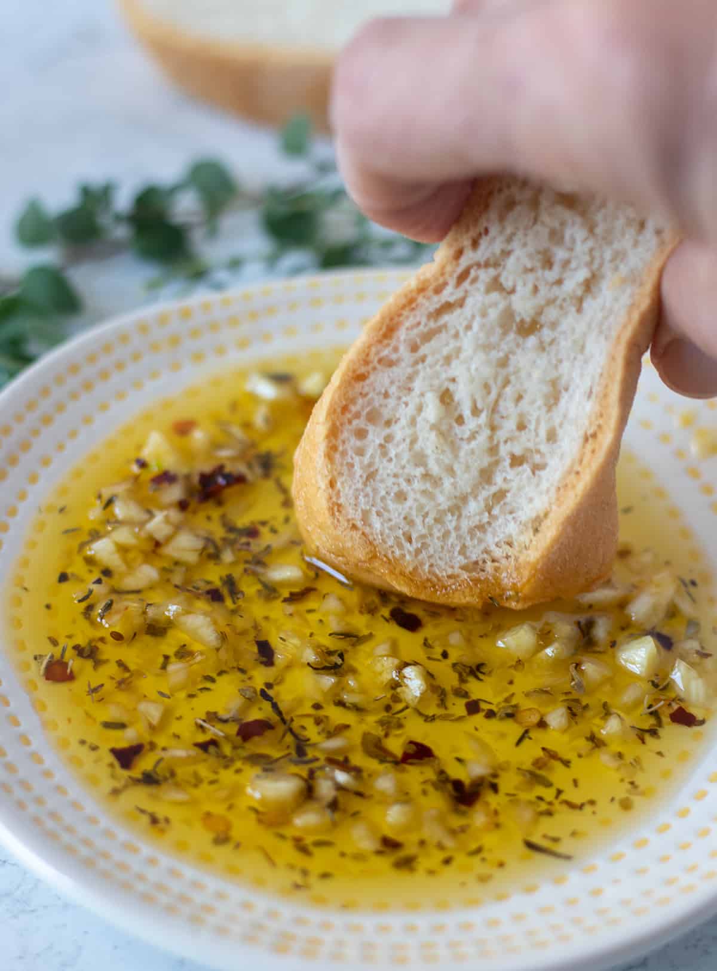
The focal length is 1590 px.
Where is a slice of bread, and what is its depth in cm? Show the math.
Location: (489, 405)
Edges: (392, 588), (600, 201)
Size in pixels = sqrt((600 - 392)^2 + (588 - 201)^2) = 439 px
Physical size: about 6.9 cm
Distance from the camera = focal length * physical size / size in pixels = 1590 * 6.9 / 439 = 25.0 cm
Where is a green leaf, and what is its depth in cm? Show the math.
Location: (48, 290)
Edges: (23, 277), (80, 308)
Size in pixels = sqrt((80 - 23)^2 + (308 - 277)^2) = 65 px
Physical size: about 1.4 cm
Distance from the camera = focal length * physical size / size in pixels = 1590 * 1.4 / 65 = 34.2 cm
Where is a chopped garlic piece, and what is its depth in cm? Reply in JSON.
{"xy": [653, 600], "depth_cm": 25.5}
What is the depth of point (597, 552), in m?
0.249
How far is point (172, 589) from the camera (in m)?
0.257
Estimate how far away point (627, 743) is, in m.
0.236
